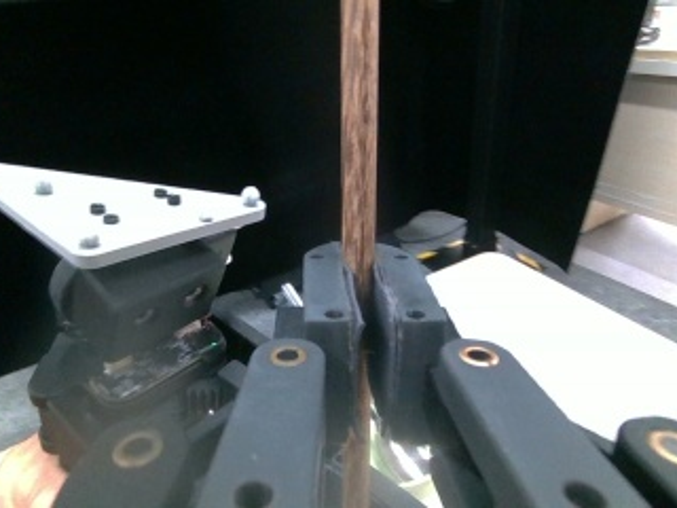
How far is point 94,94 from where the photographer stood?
0.945m

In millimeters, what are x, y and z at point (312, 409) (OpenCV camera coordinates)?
(-4, 20, 60)

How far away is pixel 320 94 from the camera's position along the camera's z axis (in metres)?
1.289

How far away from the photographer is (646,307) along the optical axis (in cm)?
150.2

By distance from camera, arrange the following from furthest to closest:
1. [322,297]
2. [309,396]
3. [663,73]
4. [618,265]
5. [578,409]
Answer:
[618,265]
[663,73]
[578,409]
[322,297]
[309,396]

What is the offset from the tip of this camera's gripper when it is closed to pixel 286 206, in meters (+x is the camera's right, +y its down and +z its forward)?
(-0.161, -0.151, 1.264)

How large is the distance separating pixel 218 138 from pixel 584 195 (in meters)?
1.022

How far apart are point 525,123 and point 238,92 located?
0.858 meters

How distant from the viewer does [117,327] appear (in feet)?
0.410

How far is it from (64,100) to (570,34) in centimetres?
123.0

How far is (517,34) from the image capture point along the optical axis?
1342 mm

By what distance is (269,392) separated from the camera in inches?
2.48

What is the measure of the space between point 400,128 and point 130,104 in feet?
3.045

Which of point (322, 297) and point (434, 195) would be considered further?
point (434, 195)

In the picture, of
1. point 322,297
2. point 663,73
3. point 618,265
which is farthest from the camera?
point 618,265

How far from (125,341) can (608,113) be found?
1.357 meters

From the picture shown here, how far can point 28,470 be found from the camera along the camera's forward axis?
0.153 m

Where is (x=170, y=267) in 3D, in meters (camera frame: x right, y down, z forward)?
(-0.050, 0.004, 0.134)

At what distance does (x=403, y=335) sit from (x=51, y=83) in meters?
1.060

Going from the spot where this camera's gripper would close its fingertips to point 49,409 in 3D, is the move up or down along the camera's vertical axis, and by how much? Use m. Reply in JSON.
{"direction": "down", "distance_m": 0.039}

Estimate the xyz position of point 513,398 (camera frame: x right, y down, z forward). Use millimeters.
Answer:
(23, 19, 63)

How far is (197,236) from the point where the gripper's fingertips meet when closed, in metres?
0.050

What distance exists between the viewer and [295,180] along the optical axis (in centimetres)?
135.6

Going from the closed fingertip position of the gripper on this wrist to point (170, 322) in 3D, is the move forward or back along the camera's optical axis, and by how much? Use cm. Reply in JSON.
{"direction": "forward", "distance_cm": 3.3}

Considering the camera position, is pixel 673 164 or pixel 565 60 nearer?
pixel 565 60

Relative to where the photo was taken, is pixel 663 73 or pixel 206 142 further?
pixel 663 73

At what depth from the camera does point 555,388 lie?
43.1 cm
